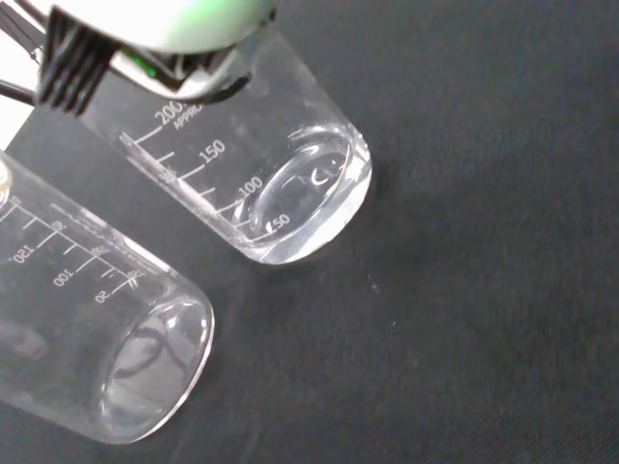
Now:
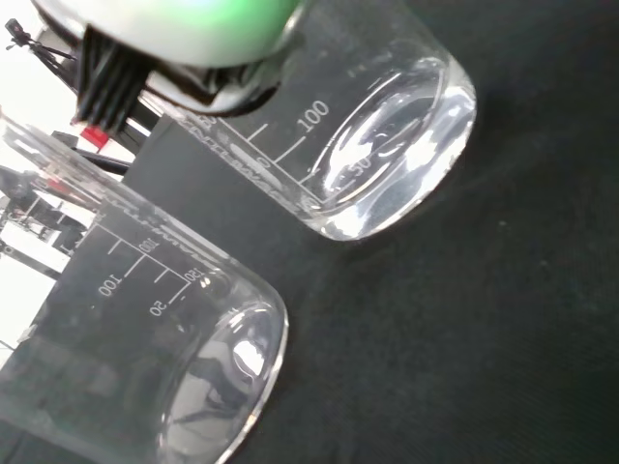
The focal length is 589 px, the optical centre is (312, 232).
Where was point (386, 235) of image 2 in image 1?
[295, 268]
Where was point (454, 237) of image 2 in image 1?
[343, 285]
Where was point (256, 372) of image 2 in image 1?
[188, 360]
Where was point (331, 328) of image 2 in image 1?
[248, 335]
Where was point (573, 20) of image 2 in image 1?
[447, 124]
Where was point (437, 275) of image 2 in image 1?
[329, 313]
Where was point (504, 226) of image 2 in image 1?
[376, 288]
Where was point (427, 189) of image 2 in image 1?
[330, 236]
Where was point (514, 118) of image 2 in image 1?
[395, 196]
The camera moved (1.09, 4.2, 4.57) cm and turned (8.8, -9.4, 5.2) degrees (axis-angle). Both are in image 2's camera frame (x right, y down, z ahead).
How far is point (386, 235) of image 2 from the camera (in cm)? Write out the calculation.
In image 1: (295, 268)
Lens distortion: small
Without the rotation = (295, 268) rotated by (-8.8, 9.4, -5.2) degrees = (401, 358)
Shift in y = 358 − 235 = 123 px
Pixels from centre = 358 − 232 = 126 px
Depth = (focal length × move down − pixels from centre × move ahead) ÷ shift = (589 × 4.2 − 126 × 4.57) ÷ 123 = (2473.8 − 575.82) ÷ 123 = 1897.98 ÷ 123 = 15.4 cm
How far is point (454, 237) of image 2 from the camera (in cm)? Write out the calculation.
In image 1: (343, 285)
Lens distortion: small
Without the rotation = (343, 285) rotated by (-8.8, 9.4, -5.2) degrees = (453, 373)
Shift in y = 373 − 237 = 136 px
Pixels from centre = 373 − 232 = 141 px
Depth = (focal length × move down − pixels from centre × move ahead) ÷ shift = (589 × 4.2 − 141 × 4.57) ÷ 136 = (2473.8 − 644.37) ÷ 136 = 1829.43 ÷ 136 = 13.5 cm
